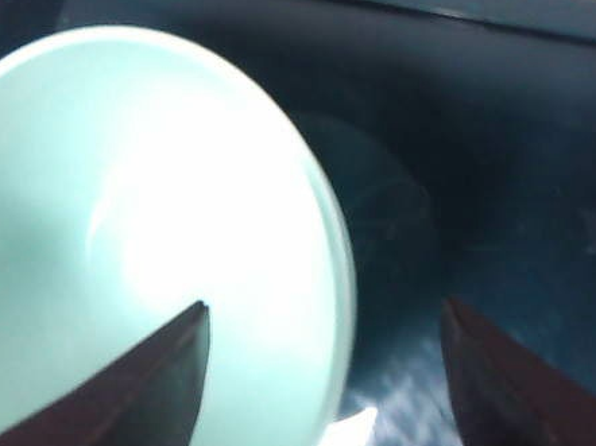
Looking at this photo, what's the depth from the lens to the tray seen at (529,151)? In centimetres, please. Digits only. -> 15.8
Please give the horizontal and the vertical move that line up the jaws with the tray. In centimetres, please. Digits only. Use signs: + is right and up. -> 5.3, 2.0
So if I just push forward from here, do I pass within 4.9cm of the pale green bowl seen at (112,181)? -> no
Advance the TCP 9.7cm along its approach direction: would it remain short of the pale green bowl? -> no
